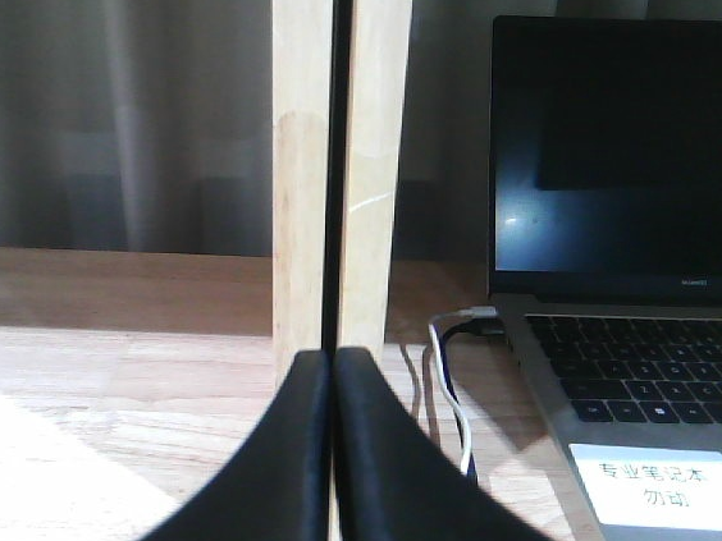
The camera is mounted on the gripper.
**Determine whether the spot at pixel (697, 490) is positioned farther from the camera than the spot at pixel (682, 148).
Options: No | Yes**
No

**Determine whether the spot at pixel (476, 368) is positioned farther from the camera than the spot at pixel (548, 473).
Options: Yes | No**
Yes

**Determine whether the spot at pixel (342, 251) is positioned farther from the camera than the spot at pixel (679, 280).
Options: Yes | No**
No

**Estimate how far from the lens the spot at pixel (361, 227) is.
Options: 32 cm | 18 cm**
18 cm

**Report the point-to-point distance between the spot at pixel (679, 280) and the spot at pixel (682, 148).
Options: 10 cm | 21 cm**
10 cm

